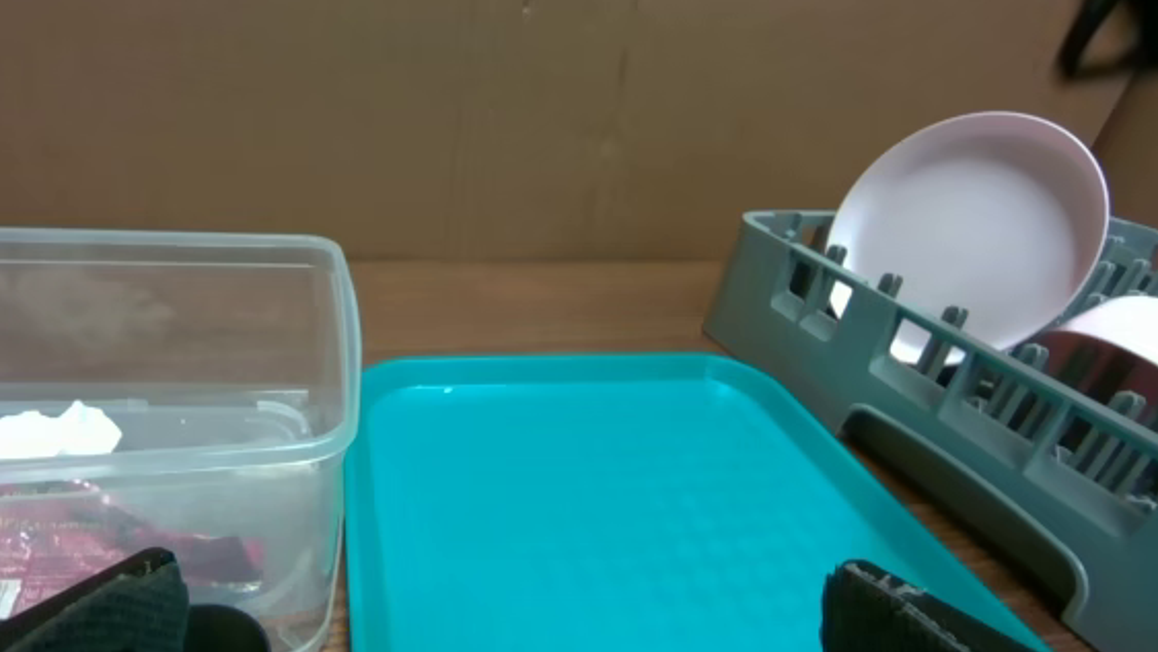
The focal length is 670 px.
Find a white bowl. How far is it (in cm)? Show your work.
Location: (973, 212)
Opposite edges: (877, 162), (1090, 269)
Size in pixels = √((1090 − 877)² + (269 − 162)²) = 238 px
Physical size ≈ 16.4 cm
Distance from the camera = focal length × physical size ÷ size in pixels = 670 × 16.4 ÷ 238 = 46.2 cm
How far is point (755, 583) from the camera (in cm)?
32.7
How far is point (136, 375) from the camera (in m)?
0.38
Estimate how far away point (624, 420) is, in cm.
43.3
